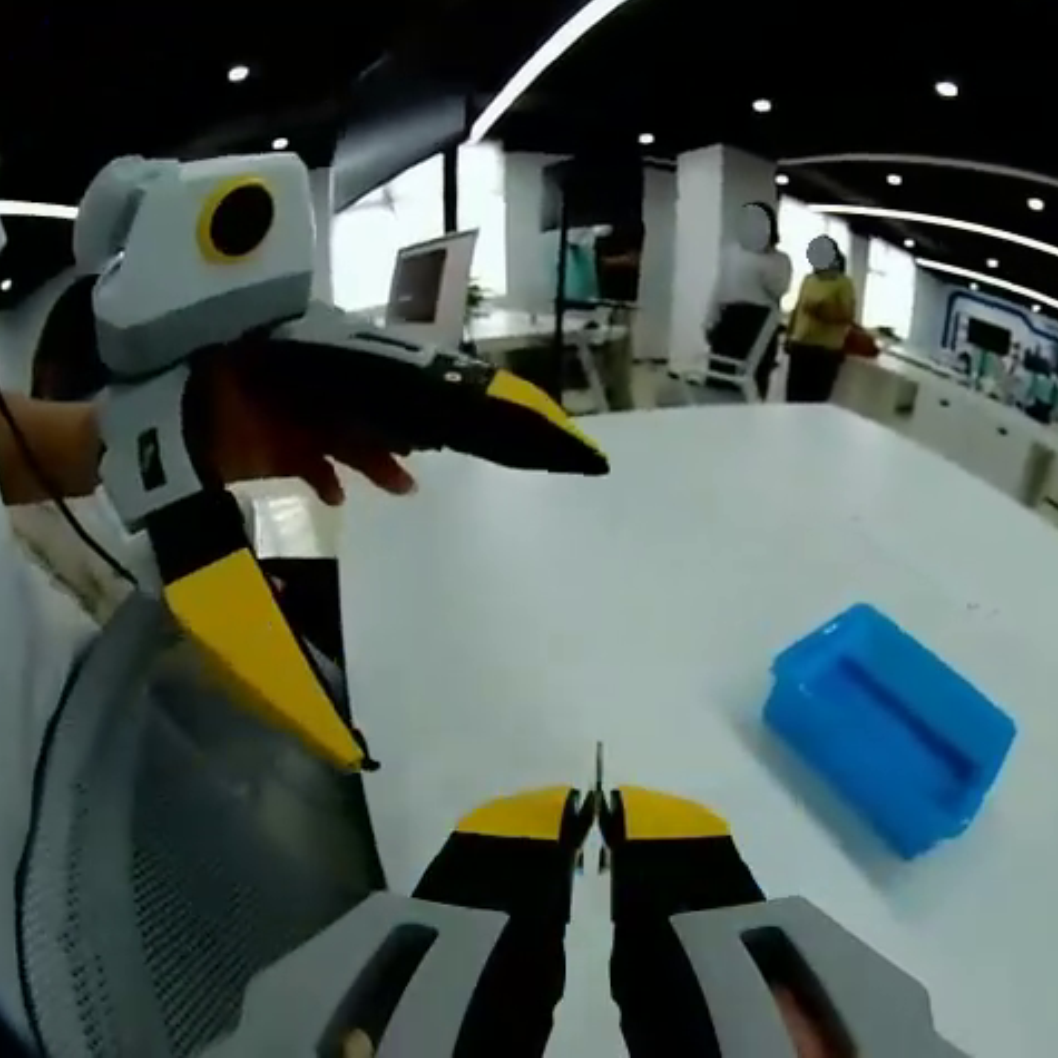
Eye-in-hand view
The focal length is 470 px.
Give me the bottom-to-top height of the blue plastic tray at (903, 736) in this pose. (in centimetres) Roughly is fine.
I'd say 5 centimeters.

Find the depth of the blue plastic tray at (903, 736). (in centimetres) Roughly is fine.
Roughly 27 centimeters from the viewpoint.

